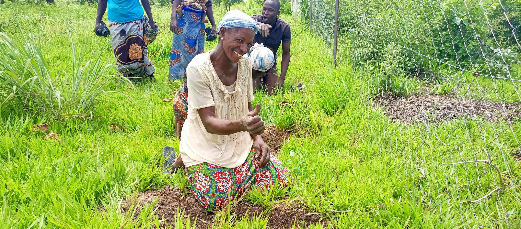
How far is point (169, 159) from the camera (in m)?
2.75
